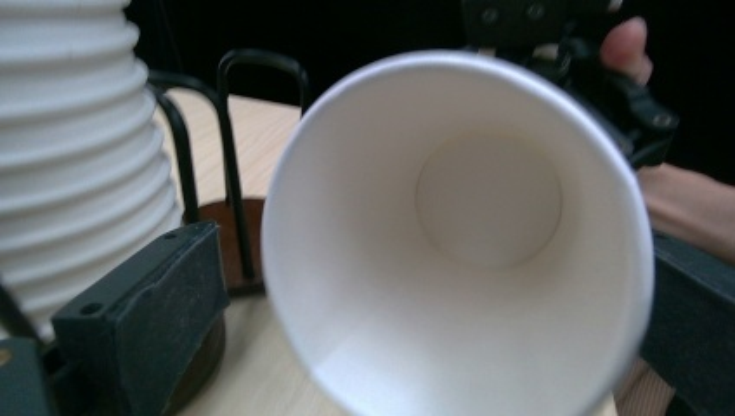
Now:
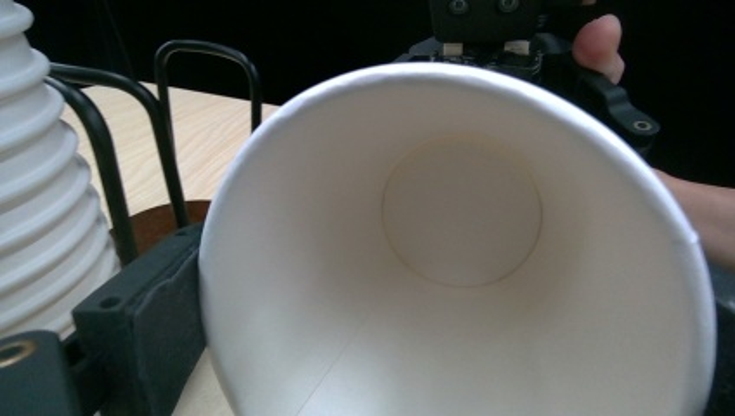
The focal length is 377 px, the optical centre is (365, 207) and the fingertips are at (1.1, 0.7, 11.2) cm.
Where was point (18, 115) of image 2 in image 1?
[122, 114]
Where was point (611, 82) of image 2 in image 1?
[636, 82]
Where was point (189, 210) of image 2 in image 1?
[246, 207]
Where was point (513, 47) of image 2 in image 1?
[543, 50]
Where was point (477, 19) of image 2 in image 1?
[507, 25]
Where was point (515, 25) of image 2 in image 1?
[544, 28]
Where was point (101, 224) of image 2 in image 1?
[176, 209]
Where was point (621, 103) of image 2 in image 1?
[642, 99]
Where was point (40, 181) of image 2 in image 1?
[132, 170]
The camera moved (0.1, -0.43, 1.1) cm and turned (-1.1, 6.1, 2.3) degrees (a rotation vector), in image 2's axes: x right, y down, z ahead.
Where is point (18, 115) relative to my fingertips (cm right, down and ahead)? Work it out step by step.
Same point in image 1: (122, 114)
Lens distortion: small
Without the rotation = (122, 114) rotated by (1.1, -6.1, -2.3) degrees = (55, 110)
Parallax in x = 55 − 18 = 37 px
Pixels from centre = 55 − 365 = -310 px
Depth = (focal length × move right − pixels from centre × move ahead) ÷ parallax = (377 × 0.1 − (-310) × 1.1) ÷ 37 = (37.7 − (-341)) ÷ 37 = 378.7 ÷ 37 = 10.2 cm
Right of the camera = (x − centre x) × depth ÷ focal length = (18 − 365) × 10.2 ÷ 377 = -9.4 cm
Down from the camera = (y − centre y) × depth ÷ focal length = (115 − 207) × 10.2 ÷ 377 = -2.5 cm
From the fingertips = (right, down, depth) − fingertips = (-9.4, -2.5, 10.2) − (1.1, 0.7, 11.2) = (-10.5, -3.2, -1.0) cm
Between the fingers? no
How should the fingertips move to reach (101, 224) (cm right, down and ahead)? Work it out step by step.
Same point in image 1: (176, 209)
Lens distortion: small
Without the rotation = (176, 209) rotated by (1.1, -6.1, -2.3) degrees = (123, 211)
Parallax in x = 123 − 101 = 22 px
Pixels from centre = 123 − 365 = -242 px
Depth = (focal length × move right − pixels from centre × move ahead) ÷ parallax = (377 × 0.1 − (-242) × 1.1) ÷ 22 = (37.7 − (-266.2)) ÷ 22 = 303.9 ÷ 22 = 13.8 cm
Right of the camera = (x − centre x) × depth ÷ focal length = (101 − 365) × 13.8 ÷ 377 = -9.7 cm
Down from the camera = (y − centre y) × depth ÷ focal length = (224 − 207) × 13.8 ÷ 377 = 0.6 cm
From the fingertips = (right, down, depth) − fingertips = (-9.7, 0.6, 13.8) − (1.1, 0.7, 11.2) = (-10.8, -0.1, 2.6) cm
Between the fingers? no
